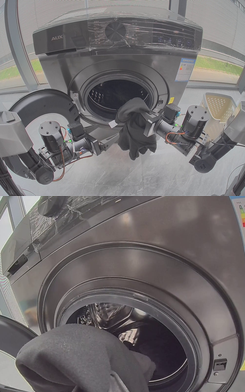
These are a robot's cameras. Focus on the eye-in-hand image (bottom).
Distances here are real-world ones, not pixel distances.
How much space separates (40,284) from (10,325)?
136 millimetres

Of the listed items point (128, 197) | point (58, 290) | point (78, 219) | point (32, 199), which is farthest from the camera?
point (32, 199)

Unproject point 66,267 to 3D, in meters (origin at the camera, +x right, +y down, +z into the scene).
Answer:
(-0.096, -0.048, 0.209)

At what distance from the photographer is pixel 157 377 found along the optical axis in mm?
326

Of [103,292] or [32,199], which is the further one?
[32,199]

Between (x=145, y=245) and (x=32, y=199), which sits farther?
(x=32, y=199)

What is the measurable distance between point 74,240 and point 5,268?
0.273 metres

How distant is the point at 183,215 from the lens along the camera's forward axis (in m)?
0.130

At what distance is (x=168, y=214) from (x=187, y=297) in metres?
0.103

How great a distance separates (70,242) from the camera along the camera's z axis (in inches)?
7.31

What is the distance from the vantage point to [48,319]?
0.926ft

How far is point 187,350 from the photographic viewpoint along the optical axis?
0.184 meters

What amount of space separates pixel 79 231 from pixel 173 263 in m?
0.138

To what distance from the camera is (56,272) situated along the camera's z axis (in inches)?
8.65

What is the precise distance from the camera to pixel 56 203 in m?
0.161

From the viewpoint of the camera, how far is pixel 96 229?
0.166 meters

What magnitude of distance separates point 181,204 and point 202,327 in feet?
0.524

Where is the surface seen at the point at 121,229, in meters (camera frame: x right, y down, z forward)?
(0.001, -0.084, 0.158)

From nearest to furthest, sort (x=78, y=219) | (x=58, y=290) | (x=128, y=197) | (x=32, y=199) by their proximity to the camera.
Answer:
(x=128, y=197), (x=78, y=219), (x=58, y=290), (x=32, y=199)

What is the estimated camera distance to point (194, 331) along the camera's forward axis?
0.175 m

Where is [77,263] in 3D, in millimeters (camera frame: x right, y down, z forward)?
(-73, -51, 200)

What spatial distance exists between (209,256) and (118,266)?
11.6 centimetres

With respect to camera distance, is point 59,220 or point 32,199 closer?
point 59,220
